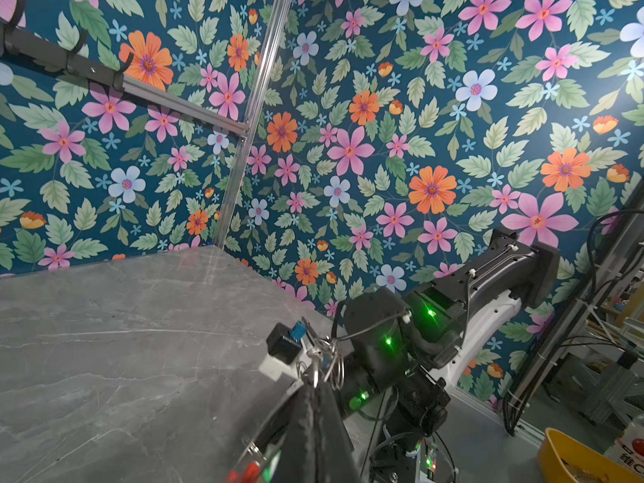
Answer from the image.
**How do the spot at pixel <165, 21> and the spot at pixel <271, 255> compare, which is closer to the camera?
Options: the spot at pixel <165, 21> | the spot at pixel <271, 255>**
the spot at pixel <165, 21>

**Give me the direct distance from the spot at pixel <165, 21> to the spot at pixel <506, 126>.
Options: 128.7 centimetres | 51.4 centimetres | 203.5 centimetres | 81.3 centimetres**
81.3 centimetres

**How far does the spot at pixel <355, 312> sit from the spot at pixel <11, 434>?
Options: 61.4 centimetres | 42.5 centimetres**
42.5 centimetres

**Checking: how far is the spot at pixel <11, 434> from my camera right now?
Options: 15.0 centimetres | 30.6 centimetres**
30.6 centimetres

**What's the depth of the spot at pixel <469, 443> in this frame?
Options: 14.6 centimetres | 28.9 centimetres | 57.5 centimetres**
57.5 centimetres

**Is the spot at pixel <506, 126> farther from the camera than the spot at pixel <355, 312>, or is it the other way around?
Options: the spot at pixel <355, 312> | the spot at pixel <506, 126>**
the spot at pixel <506, 126>

